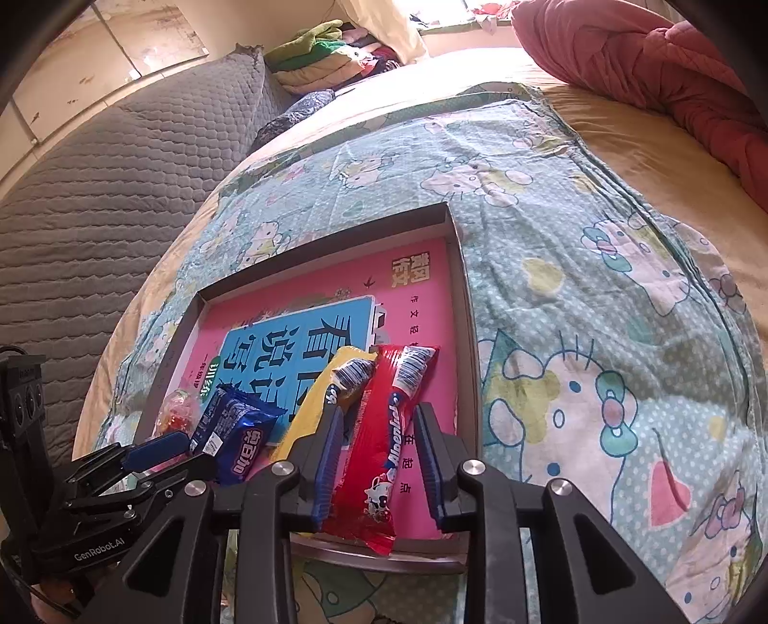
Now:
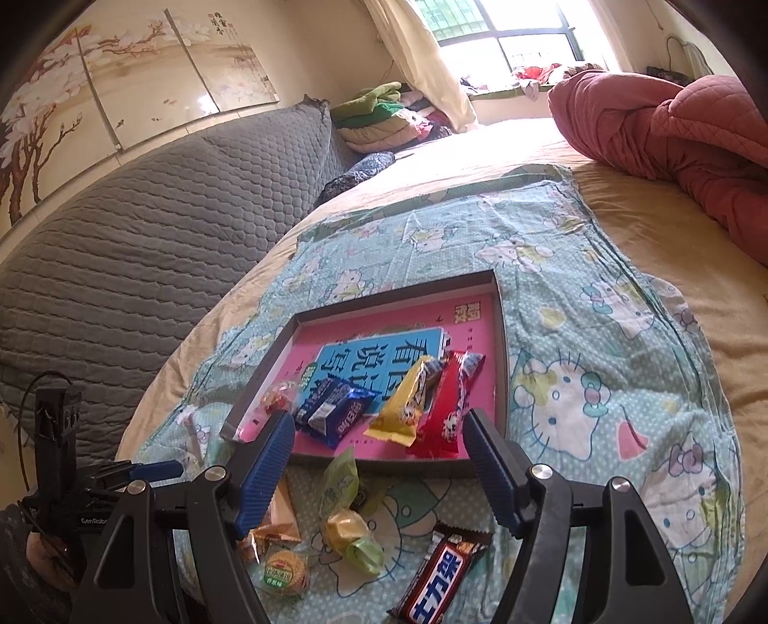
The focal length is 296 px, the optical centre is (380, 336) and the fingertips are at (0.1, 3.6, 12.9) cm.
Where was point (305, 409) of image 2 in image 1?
[196, 439]
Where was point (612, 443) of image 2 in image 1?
[642, 502]
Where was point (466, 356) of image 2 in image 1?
[409, 349]
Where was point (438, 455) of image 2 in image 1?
[363, 538]
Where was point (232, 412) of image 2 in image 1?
[137, 431]
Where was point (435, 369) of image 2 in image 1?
[354, 381]
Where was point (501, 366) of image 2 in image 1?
[465, 362]
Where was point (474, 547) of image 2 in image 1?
out of view
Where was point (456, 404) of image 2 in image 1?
[386, 456]
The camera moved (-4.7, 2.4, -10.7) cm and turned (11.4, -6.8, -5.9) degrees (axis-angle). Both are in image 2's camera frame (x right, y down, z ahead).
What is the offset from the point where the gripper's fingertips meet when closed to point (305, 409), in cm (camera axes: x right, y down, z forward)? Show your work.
In image 1: (196, 439)
Lens distortion: too large to triangulate
Estimated depth ~ 28.1 cm
Right of the camera ~ -7.5 cm
Down from the camera ~ 7.3 cm
From the fingertips = (right, down, depth) - fingertips = (-7.5, 7.3, 28.1) - (0.1, 3.6, 12.9) = (-7.6, 3.7, 15.2) cm
Would closing now pinch that exact spot? no
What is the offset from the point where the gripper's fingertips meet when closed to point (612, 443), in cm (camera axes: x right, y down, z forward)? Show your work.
In image 1: (642, 502)
Lens distortion: too large to triangulate
Estimated depth ~ 15.3 cm
Right of the camera ~ 16.7 cm
Down from the camera ~ 7.7 cm
From the fingertips = (right, down, depth) - fingertips = (16.7, 7.7, 15.3) - (0.1, 3.6, 12.9) = (16.6, 4.1, 2.4) cm
Would closing now pinch that exact spot? no
